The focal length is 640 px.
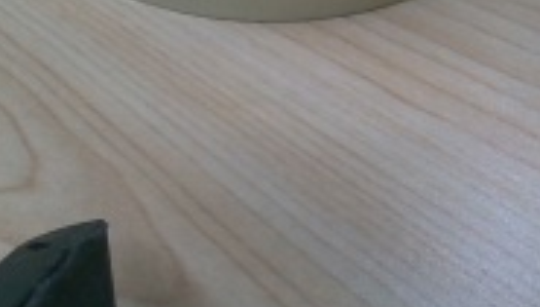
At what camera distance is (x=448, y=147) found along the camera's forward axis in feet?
0.39

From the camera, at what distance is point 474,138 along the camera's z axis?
0.387 feet

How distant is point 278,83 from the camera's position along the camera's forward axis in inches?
5.05

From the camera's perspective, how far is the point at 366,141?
0.391 feet

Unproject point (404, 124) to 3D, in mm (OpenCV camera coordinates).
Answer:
(26, -6, 121)

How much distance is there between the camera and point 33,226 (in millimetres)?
114

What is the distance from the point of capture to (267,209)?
113 mm

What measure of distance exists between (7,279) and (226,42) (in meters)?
0.08

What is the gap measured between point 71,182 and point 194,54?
36 millimetres

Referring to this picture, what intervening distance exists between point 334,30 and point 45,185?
0.213ft

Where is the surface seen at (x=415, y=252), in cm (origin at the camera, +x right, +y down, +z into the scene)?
(2.5, 1.7, 10.6)

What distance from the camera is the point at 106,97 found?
0.423 ft

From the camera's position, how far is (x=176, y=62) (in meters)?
0.13

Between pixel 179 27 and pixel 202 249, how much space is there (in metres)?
0.05

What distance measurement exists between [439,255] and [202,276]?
0.04 m

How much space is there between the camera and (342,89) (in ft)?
0.41

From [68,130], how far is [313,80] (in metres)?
0.05

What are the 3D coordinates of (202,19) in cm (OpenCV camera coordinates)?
(-1.4, -2.8, 13.9)
